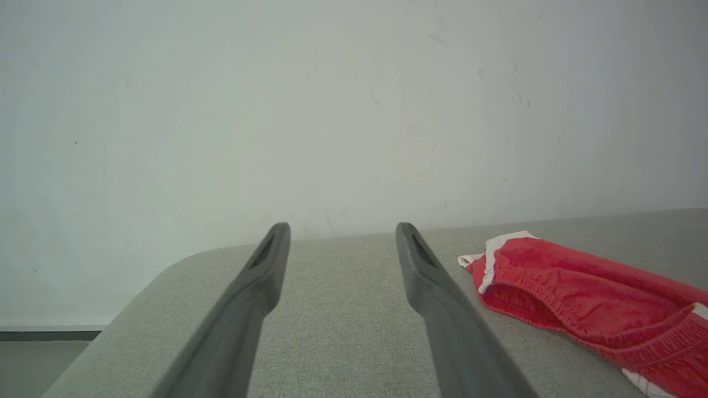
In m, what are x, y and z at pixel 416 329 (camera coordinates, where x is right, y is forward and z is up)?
(0.064, 0.270, -0.136)

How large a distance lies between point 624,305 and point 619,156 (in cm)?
51.4

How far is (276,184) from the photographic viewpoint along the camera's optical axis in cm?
59.2

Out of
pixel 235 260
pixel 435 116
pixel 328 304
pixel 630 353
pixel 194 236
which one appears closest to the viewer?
pixel 630 353

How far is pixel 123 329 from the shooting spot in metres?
0.34

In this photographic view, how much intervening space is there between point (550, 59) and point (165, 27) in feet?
2.33

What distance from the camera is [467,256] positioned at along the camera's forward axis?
1.238 feet

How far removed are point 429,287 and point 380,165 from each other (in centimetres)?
51.0

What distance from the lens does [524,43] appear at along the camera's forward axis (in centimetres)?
48.9

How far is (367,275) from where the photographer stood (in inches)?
14.27

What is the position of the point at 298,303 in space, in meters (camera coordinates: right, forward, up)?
(-0.063, 0.326, -0.133)

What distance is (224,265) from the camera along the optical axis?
0.45 meters

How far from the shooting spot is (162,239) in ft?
2.10

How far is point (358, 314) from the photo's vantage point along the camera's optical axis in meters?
0.30

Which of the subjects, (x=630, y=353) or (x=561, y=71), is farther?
(x=561, y=71)

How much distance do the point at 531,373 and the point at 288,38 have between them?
0.57 meters

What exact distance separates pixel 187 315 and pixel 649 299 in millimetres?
485

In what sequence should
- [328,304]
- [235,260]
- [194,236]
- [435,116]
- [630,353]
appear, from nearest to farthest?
[630,353]
[328,304]
[235,260]
[435,116]
[194,236]

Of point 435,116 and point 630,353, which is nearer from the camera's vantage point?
point 630,353

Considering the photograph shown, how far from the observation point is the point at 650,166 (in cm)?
57.8

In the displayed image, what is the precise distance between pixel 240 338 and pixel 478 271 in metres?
0.30

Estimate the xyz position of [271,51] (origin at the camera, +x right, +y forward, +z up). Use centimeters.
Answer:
(-14.6, 49.4, 25.8)

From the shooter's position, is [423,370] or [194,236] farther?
[194,236]
